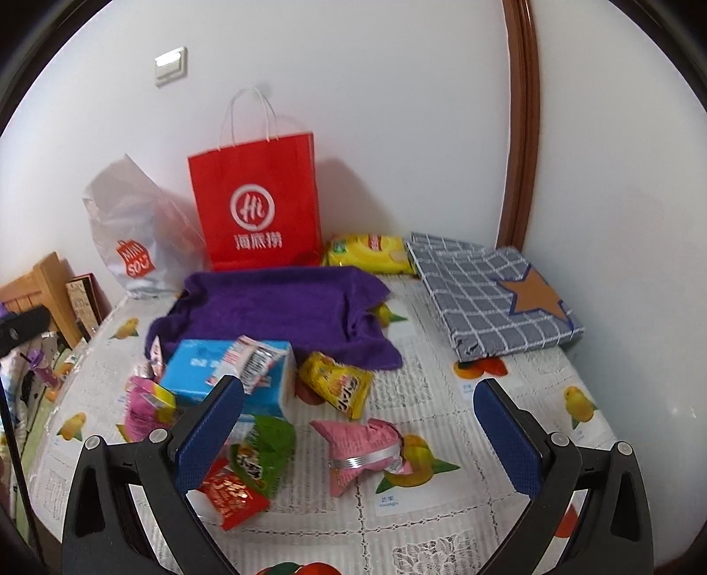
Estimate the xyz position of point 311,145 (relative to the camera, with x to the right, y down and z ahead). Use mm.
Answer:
(-82, -267, 410)

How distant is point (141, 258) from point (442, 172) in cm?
67.2

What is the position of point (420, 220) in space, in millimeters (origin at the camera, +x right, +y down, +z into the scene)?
(144, -187, 605)

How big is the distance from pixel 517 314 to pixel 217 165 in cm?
56.1

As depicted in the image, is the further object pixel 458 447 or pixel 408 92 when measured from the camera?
pixel 408 92

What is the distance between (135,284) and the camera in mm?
447

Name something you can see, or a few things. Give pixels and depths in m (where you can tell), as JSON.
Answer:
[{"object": "fruit-print lace cloth", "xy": [442, 522]}, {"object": "yellow crisp bag", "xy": [367, 252], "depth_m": 0.524}]

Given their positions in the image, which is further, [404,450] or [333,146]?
[333,146]

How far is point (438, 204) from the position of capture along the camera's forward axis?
58.5 cm

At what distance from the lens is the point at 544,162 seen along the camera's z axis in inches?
17.30

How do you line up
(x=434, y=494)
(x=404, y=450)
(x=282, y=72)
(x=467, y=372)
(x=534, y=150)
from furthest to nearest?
1. (x=534, y=150)
2. (x=282, y=72)
3. (x=467, y=372)
4. (x=404, y=450)
5. (x=434, y=494)

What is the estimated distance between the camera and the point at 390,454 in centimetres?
21.1

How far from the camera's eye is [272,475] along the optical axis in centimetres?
20.7

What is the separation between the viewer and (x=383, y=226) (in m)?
0.61

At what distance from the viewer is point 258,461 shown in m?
0.21

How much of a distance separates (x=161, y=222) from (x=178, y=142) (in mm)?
212

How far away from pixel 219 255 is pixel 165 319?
17.3 centimetres

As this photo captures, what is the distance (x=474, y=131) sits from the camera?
0.49m
